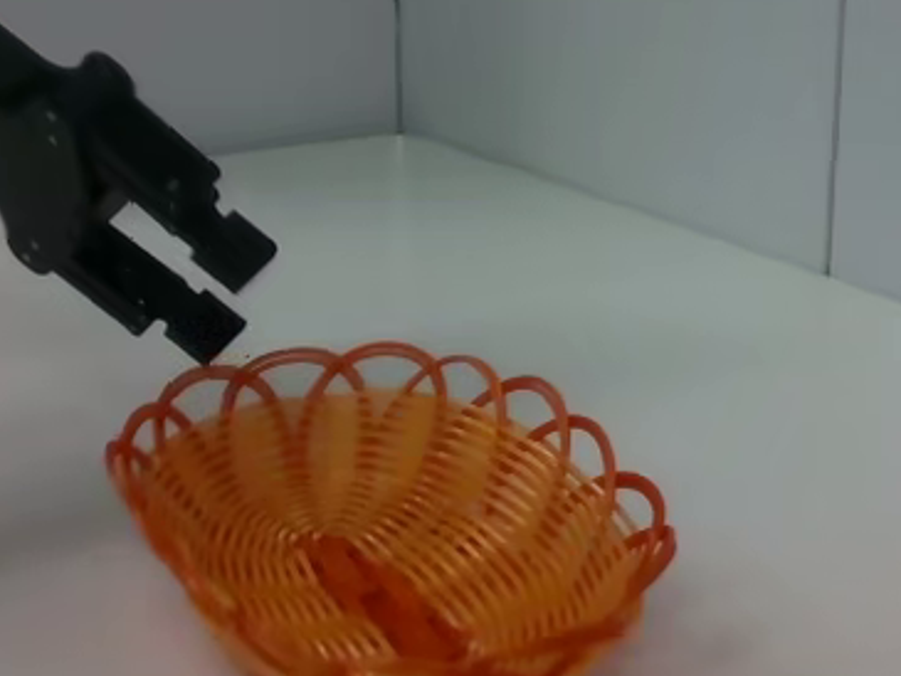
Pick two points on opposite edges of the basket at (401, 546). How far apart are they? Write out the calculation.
True size ≈ 13.7 cm
Opposite edges: (141, 527), (667, 527)
Size in the image = 667 - 141 = 526 px
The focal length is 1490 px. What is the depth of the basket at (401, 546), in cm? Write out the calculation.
Distance = focal length · true size / size in the image = 1490 · 13.7 / 526 = 38.8 cm
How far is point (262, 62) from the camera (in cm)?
101.2
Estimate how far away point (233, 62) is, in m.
1.000
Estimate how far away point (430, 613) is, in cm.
38.6
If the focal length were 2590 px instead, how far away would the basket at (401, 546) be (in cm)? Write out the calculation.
Distance = focal length · true size / size in the image = 2590 · 13.7 / 526 = 67.5 cm
